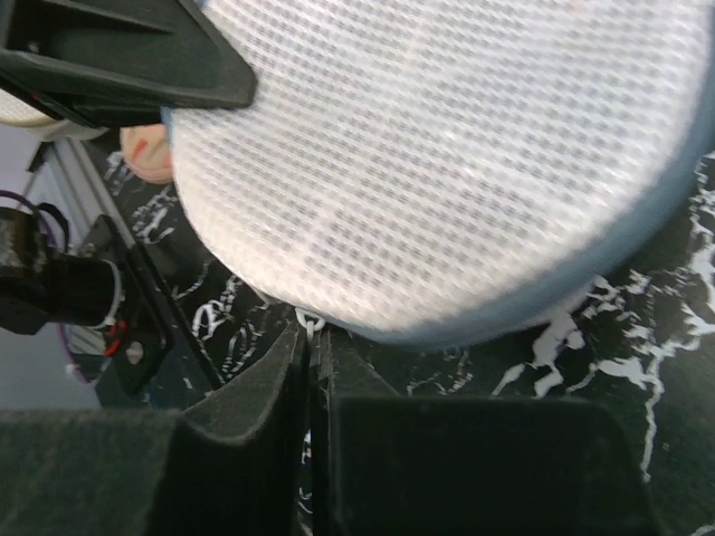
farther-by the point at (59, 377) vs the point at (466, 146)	367 mm
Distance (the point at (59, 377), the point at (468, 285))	519 mm
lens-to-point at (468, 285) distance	111 mm
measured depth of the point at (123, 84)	155 mm
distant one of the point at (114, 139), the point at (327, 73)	the point at (114, 139)
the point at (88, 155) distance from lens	551 mm
